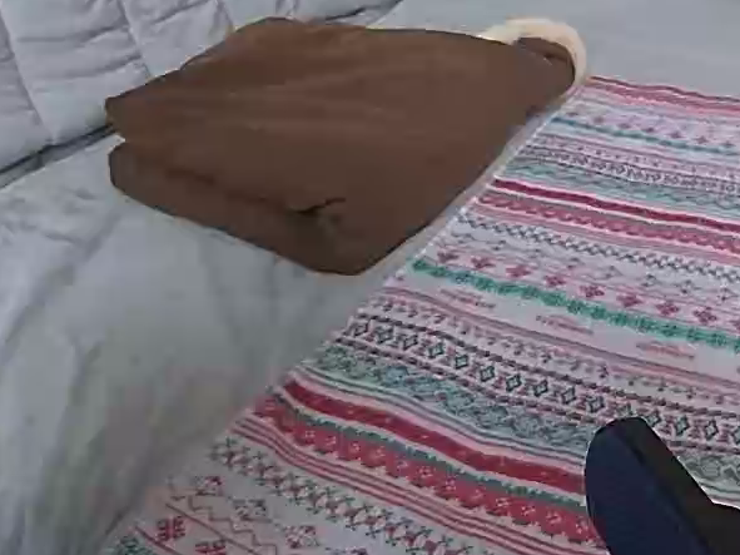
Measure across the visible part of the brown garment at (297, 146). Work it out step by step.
True size ~ 33.6 cm
Endpoints: (117, 145), (502, 149)
Size in pixels = sqrt((502 - 117)**2 + (149 - 145)**2) = 385 px
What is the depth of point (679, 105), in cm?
76.0
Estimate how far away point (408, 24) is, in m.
1.081
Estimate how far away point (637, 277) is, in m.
0.500
